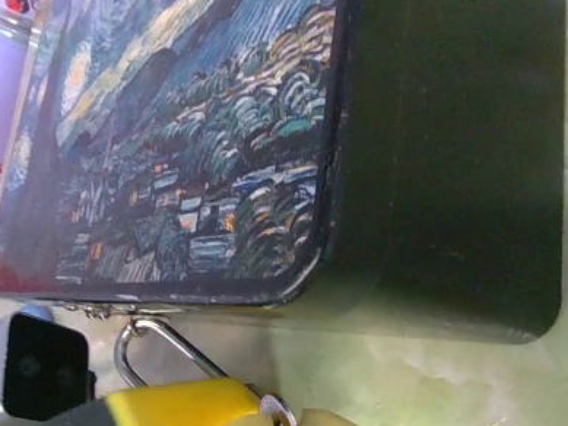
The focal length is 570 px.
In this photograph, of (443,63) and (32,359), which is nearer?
(443,63)

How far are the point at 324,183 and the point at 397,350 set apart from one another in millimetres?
103

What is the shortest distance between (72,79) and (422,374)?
17.8 cm

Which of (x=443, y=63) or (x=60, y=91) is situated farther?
(x=60, y=91)

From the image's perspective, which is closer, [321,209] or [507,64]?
[321,209]

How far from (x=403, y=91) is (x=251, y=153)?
0.102ft

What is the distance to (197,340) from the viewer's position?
0.887 feet

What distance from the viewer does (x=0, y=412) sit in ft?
0.638

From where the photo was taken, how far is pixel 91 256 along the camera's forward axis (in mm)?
169

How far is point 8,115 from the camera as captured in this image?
32.71 inches

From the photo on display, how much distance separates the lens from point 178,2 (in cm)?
16.2

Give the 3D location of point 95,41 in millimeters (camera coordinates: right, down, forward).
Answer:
(-73, -66, 220)

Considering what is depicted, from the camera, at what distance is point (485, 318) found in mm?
123

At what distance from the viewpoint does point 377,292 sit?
0.101m

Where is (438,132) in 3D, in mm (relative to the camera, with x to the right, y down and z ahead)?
(30, -16, 111)

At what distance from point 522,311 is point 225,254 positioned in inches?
2.77

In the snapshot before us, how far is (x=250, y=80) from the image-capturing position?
0.392 ft

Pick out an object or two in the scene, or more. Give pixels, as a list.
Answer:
- thin metal key [279, 415]
